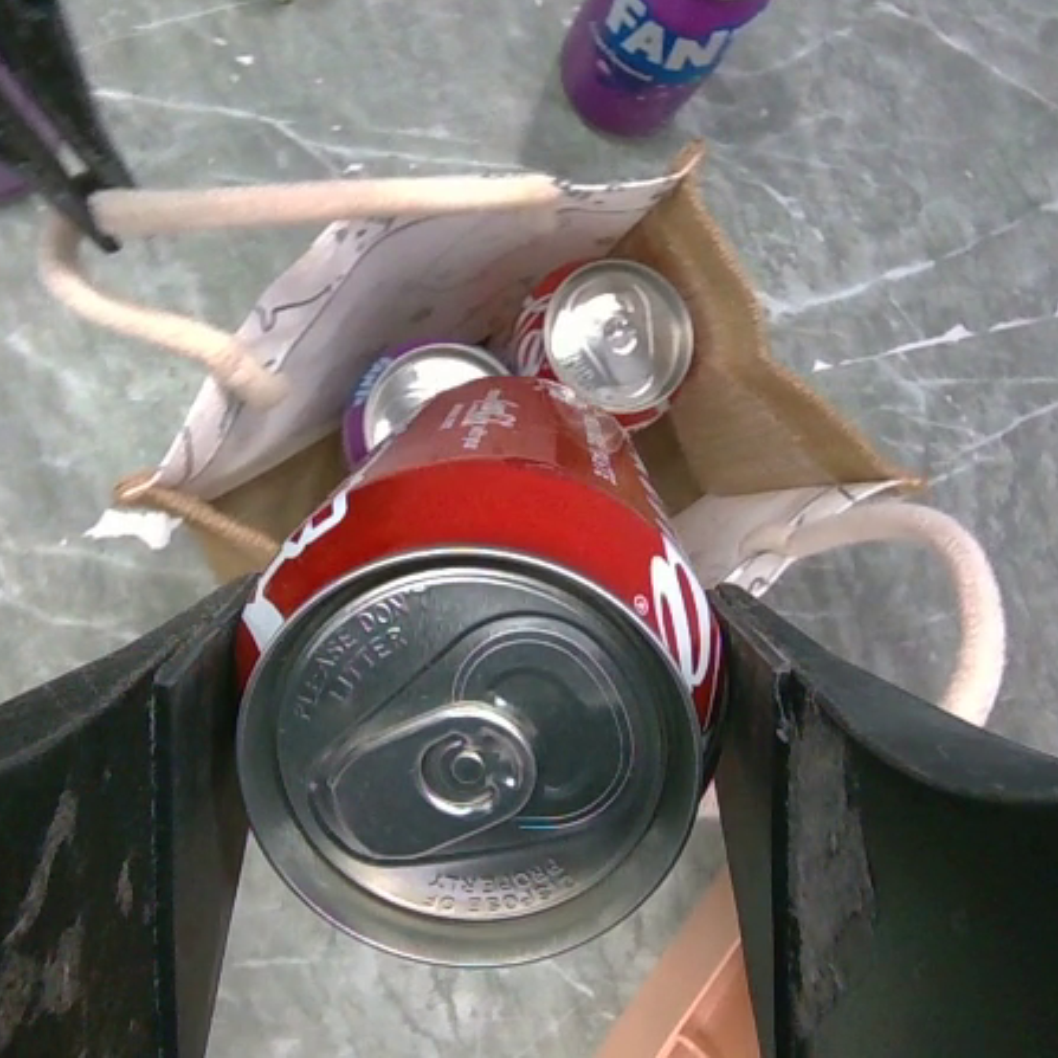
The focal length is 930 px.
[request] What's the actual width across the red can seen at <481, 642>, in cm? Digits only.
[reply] 6.4
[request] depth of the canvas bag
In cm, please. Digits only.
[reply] 36.1
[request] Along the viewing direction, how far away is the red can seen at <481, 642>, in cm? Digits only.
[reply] 10.3
